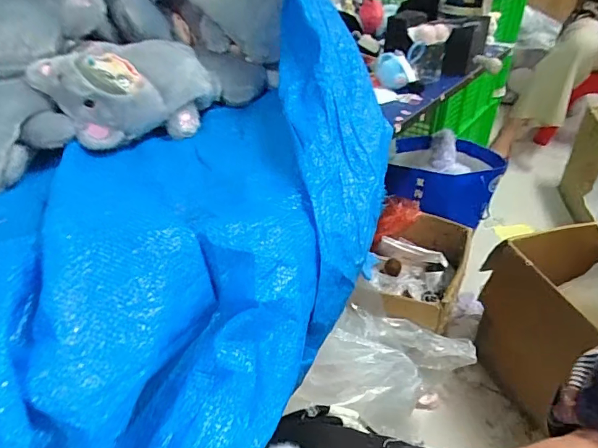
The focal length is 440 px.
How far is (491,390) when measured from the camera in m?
0.867

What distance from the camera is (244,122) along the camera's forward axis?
1.724ft

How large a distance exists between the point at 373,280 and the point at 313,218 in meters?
0.502

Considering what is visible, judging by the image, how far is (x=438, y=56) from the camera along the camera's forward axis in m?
0.739

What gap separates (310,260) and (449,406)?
2.105 feet

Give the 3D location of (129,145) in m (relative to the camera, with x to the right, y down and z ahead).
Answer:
(-0.185, -0.086, 0.484)

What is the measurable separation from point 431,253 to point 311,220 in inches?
24.55

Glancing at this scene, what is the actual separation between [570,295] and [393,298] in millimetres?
278

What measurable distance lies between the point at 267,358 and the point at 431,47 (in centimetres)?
61.8

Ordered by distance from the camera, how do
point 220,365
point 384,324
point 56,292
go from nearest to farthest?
point 56,292 → point 220,365 → point 384,324

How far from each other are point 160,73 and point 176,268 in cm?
28.6

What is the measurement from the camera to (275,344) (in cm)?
30.1

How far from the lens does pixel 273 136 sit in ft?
1.467

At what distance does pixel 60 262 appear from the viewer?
10.68 inches

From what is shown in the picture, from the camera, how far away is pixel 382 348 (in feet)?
1.913

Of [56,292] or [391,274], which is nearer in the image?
[56,292]

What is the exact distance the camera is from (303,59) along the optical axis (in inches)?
18.74

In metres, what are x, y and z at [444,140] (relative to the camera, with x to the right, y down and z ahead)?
(0.353, -0.203, 1.077)

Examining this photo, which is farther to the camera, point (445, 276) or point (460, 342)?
point (445, 276)

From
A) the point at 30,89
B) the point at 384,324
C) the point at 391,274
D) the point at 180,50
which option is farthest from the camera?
the point at 391,274

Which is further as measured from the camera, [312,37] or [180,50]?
[180,50]

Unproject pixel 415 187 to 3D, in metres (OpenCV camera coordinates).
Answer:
(0.250, -0.078, 0.953)

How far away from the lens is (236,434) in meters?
0.272
